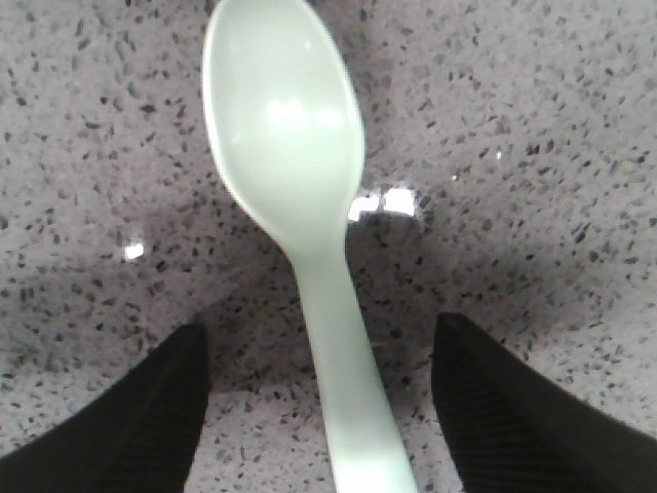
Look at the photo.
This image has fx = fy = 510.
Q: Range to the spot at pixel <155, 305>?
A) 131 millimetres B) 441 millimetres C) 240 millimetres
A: A)
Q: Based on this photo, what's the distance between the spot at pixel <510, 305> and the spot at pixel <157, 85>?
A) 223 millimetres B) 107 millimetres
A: B)
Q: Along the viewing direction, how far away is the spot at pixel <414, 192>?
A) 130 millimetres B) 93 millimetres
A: A)
